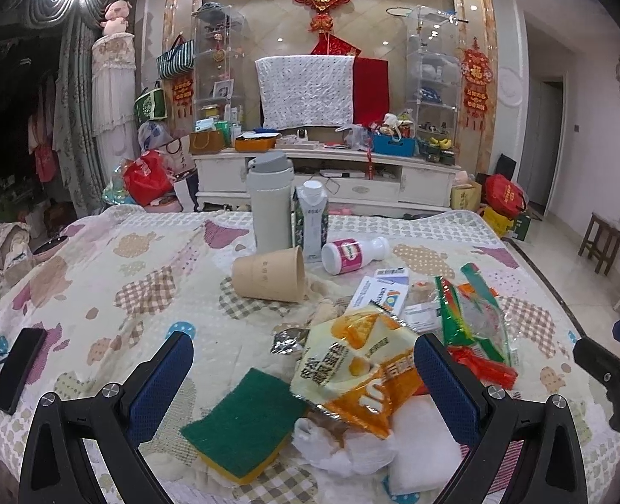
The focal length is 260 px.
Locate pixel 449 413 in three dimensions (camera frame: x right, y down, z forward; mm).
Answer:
(49, 55, 70)

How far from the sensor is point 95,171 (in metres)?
1.667

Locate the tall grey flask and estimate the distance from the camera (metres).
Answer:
(269, 203), 0.388 metres

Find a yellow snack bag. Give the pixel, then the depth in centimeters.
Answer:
(350, 369), 18.1 centimeters

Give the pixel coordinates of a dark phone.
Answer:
(17, 376)

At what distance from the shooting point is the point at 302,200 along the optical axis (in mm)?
382

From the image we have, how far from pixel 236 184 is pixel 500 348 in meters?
1.878

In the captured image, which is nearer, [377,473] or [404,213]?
[377,473]

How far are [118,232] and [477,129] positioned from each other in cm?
236.2

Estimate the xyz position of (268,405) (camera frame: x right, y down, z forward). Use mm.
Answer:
(-34, 124, 187)

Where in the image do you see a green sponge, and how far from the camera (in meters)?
(243, 417), 0.176 meters

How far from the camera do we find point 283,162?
36.9 cm

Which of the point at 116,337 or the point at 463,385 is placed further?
the point at 116,337

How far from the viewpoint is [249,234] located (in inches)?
20.08

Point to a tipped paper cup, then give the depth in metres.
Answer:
(271,273), 0.313 metres

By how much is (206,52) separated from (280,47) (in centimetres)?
59.8

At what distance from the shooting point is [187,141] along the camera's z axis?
190.9cm

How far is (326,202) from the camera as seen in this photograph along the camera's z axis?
39.3cm

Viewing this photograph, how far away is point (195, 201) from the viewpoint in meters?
1.939

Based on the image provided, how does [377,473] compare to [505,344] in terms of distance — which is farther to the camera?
[505,344]

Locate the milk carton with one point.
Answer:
[312, 224]

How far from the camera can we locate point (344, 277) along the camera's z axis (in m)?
0.397

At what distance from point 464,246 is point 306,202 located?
36.2cm
